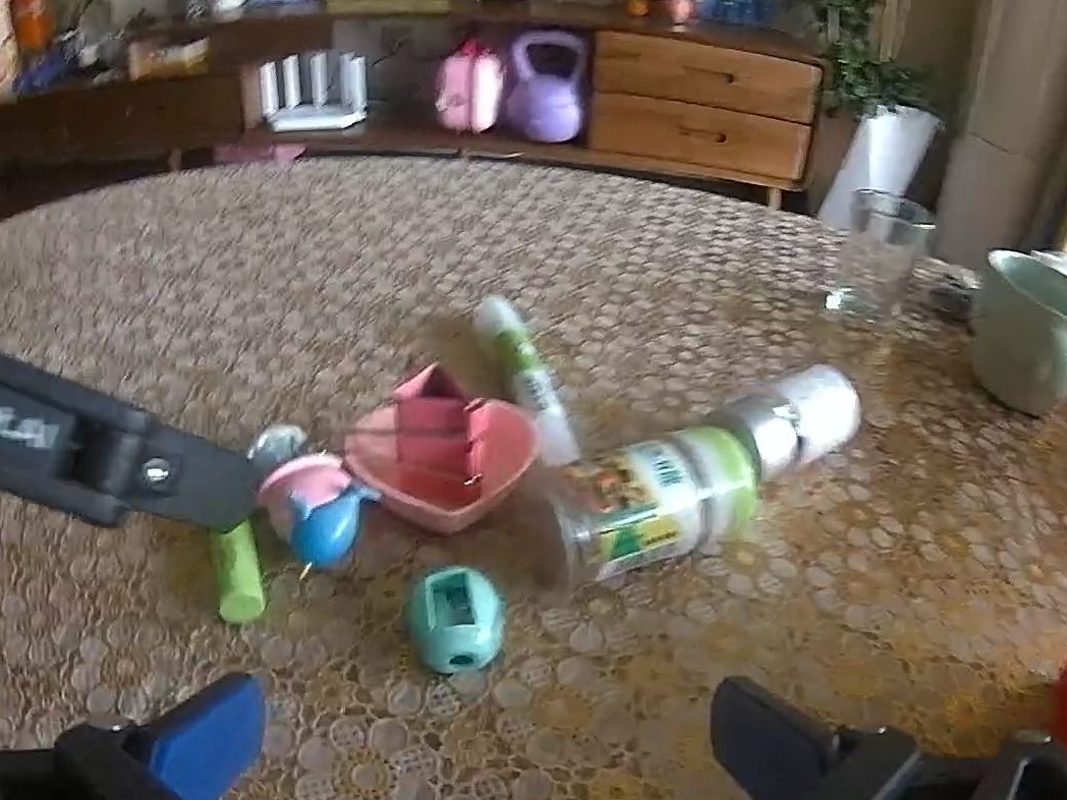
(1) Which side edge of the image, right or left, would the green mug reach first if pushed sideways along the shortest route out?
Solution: right
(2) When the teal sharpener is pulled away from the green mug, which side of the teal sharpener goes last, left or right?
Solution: right
